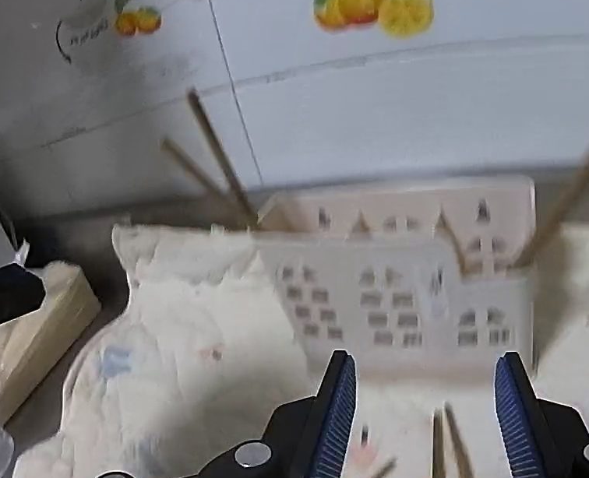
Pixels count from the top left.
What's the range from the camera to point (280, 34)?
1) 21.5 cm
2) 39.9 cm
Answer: 2
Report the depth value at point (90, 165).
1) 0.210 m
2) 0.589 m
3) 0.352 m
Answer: 2
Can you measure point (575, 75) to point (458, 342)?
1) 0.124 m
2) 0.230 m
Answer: 2
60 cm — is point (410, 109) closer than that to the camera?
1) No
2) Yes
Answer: 2
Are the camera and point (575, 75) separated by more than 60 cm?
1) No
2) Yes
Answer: 1
